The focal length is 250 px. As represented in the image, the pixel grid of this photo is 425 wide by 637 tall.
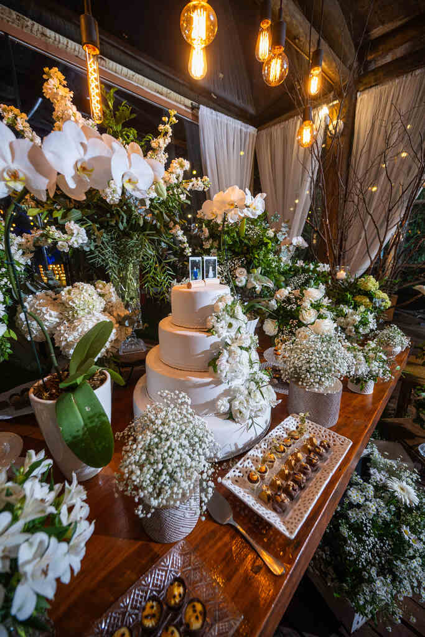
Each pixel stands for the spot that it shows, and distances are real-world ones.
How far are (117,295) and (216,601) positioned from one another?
98 cm

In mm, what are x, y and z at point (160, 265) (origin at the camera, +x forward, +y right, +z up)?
(1148, -238, 245)

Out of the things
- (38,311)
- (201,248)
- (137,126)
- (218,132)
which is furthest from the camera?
(218,132)

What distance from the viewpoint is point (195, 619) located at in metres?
0.43

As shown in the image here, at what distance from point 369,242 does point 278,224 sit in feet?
3.93

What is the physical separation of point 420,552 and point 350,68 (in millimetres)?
3231

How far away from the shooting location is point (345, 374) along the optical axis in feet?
2.99

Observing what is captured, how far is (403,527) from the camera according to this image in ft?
3.30

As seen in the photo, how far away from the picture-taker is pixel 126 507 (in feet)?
2.13

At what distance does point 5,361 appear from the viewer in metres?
1.09

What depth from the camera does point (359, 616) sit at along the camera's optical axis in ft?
3.12

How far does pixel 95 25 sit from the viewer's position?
1065mm

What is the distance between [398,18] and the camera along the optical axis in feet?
6.47

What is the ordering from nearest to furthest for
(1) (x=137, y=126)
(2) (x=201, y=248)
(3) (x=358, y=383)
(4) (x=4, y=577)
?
1. (4) (x=4, y=577)
2. (3) (x=358, y=383)
3. (2) (x=201, y=248)
4. (1) (x=137, y=126)

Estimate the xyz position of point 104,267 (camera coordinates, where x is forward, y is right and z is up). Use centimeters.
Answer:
(113, -49, 23)

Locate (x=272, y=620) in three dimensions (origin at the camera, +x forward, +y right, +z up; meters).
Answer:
(0.47, 0.11, -0.57)

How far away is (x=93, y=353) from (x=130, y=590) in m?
0.49

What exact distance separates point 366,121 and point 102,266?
2.88 metres

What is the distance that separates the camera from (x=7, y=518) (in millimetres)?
316

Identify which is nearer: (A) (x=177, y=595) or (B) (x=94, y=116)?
(A) (x=177, y=595)

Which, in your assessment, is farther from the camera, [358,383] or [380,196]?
[380,196]

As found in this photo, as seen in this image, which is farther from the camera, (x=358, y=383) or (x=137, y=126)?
(x=137, y=126)

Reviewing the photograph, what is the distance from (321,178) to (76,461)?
209cm
